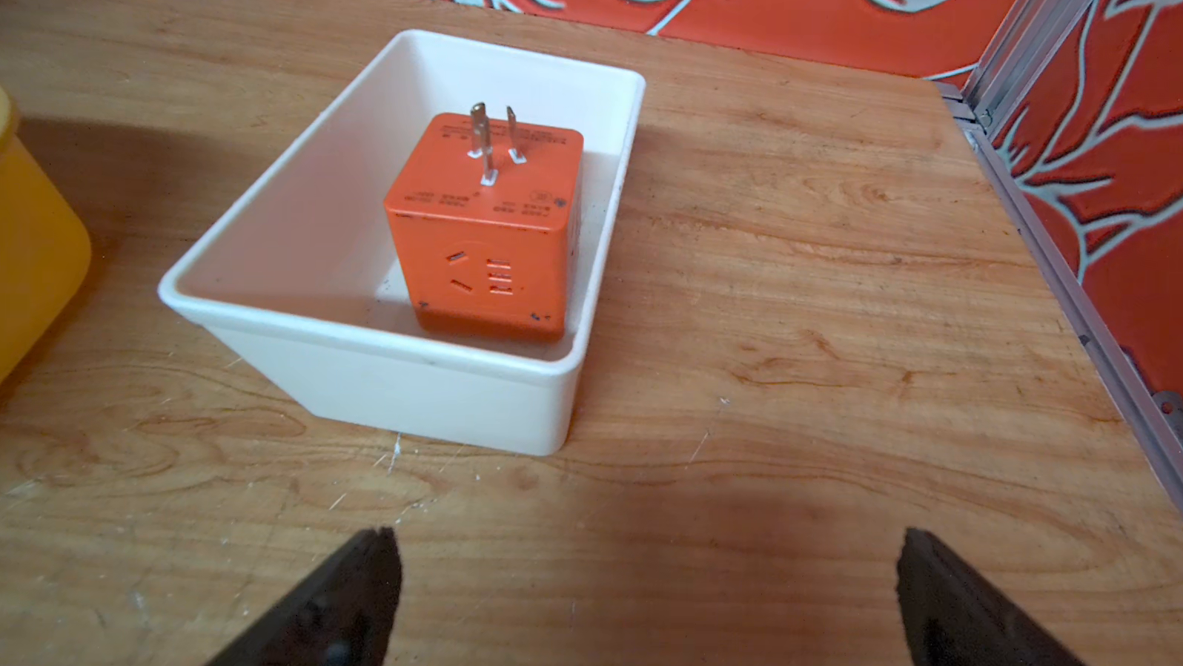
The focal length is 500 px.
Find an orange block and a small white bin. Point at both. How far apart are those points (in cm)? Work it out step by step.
Orange block: pixel (485, 243), depth ≈ 16.8 cm
Small white bin: pixel (293, 280), depth ≈ 16.4 cm
Offset across the image ≈ 6.3 cm
Depth offset = 16.8 - 16.4 = 0.4 cm
Straight-line distance = sqrt(offset across the image^2 + depth offset^2) = sqrt(6.3^2 + 0.4^2) = 6.3 cm
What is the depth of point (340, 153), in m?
0.181
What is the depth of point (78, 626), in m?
0.137
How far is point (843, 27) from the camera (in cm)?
43.3
